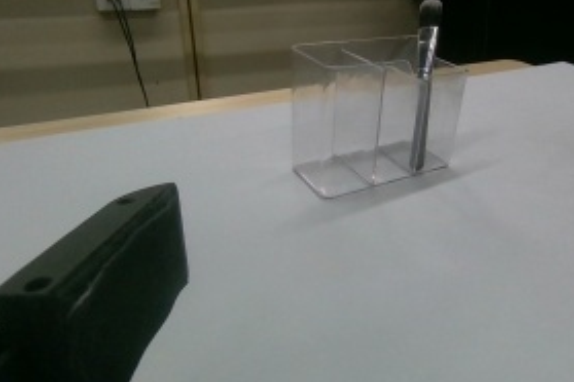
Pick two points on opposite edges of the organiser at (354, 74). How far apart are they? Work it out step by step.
Actual size ≈ 13.2 cm
Edge pixels: (293, 116), (457, 116)
Size in pixels = 457 − 293 = 164 px
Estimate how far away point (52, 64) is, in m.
1.252
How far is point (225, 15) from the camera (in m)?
1.483
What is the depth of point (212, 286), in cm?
24.9
